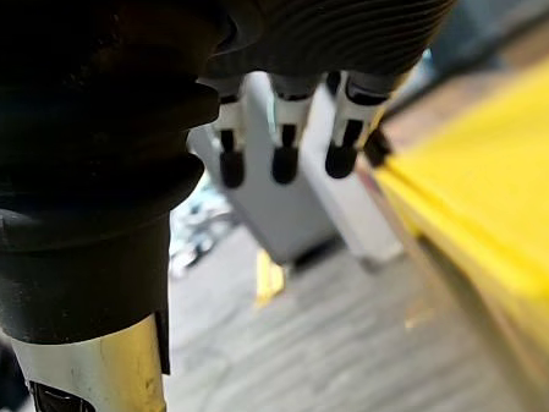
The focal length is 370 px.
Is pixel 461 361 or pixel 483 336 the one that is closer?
pixel 483 336

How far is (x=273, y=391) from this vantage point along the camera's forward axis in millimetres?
1296

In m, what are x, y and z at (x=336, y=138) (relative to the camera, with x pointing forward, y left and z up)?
(0.158, -0.025, 0.027)

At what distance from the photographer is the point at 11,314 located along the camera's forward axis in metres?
0.058

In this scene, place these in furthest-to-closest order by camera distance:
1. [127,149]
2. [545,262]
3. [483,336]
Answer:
[483,336], [545,262], [127,149]

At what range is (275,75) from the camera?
10.6 cm

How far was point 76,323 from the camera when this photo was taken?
0.059 m

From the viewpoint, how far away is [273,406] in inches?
48.53

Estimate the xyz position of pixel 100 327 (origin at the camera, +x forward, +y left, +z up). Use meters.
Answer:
(0.061, 0.031, -0.021)

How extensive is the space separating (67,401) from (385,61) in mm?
104

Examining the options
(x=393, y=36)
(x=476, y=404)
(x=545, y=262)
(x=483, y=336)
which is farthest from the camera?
(x=476, y=404)

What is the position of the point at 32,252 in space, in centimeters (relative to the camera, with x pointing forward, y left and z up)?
(5.2, 3.7, -0.7)

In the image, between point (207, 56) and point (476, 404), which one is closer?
point (207, 56)

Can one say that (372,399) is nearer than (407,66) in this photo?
No

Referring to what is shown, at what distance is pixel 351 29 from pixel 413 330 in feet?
3.928

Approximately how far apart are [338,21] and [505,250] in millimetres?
179

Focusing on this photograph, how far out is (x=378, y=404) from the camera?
0.991m

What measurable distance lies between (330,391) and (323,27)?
1.226m

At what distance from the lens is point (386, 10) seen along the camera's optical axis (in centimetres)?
8.3

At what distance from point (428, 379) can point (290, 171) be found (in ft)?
3.287

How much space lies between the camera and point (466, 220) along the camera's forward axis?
0.256 meters

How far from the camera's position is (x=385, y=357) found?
111.3 cm

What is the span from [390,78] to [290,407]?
4.201 feet
